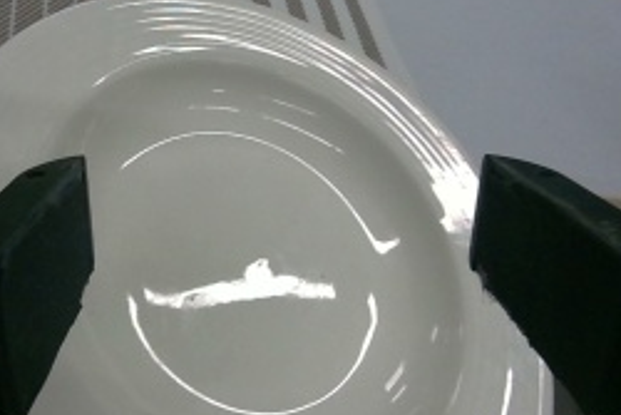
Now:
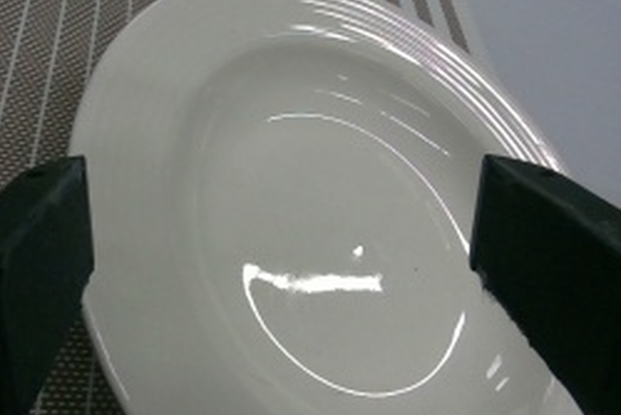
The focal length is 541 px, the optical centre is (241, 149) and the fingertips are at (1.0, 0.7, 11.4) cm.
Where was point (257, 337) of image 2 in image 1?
[144, 369]
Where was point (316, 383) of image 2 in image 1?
[212, 409]
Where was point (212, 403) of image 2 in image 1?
out of view
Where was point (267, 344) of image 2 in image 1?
[156, 374]
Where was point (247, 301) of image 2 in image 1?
[134, 332]
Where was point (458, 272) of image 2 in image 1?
[367, 278]
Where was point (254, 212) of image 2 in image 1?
[144, 235]
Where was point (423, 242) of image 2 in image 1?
[330, 250]
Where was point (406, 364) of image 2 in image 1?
[310, 378]
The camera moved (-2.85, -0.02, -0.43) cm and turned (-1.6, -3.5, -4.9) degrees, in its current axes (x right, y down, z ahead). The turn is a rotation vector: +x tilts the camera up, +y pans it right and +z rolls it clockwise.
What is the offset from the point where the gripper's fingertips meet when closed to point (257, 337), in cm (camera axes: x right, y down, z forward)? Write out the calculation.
In image 1: (144, 369)
Lens distortion: small
Corrected for the turn = (144, 369) rotated by (1.6, 3.5, 4.9) degrees = (161, 342)
Disparity in x = 161 - 257 = -96 px
Pixels from centre = 161 - 241 = -80 px
Depth = (focal length · move right - pixels from centre · move ahead) / disparity = (541 · (-2.85) - (-80) · (-0.43)) / (-96) = (-1541.85 - 34.4) / (-96) = -1576.25 / (-96) = 16.4 cm
Right of the camera = (x - centre x) · depth / focal length = (257 - 241) · 16.4 / 541 = 0.5 cm
Down from the camera = (y - centre y) · depth / focal length = (337 - 149) · 16.4 / 541 = 5.7 cm
Offset = (right, down, depth) - fingertips = (0.5, 5.7, 16.4) - (1.0, 0.7, 11.4) = (-0.5, 5.0, 5.0) cm
Would the fingertips close on that exact spot? no
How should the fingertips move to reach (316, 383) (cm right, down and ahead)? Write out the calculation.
In image 1: (212, 409)
Lens distortion: small
Corrected for the turn = (212, 409) rotated by (1.6, 3.5, 4.9) degrees = (224, 388)
Disparity in x = 224 - 316 = -92 px
Pixels from centre = 224 - 241 = -17 px
Depth = (focal length · move right - pixels from centre · move ahead) / disparity = (541 · (-2.85) - (-17) · (-0.43)) / (-92) = (-1541.85 - 7.31) / (-92) = -1549.16 / (-92) = 16.8 cm
Right of the camera = (x - centre x) · depth / focal length = (316 - 241) · 16.8 / 541 = 2.3 cm
Down from the camera = (y - centre y) · depth / focal length = (383 - 149) · 16.8 / 541 = 7.3 cm
Offset = (right, down, depth) - fingertips = (2.3, 7.3, 16.8) - (1.0, 0.7, 11.4) = (1.3, 6.6, 5.4) cm
Would the fingertips close on that exact spot? no
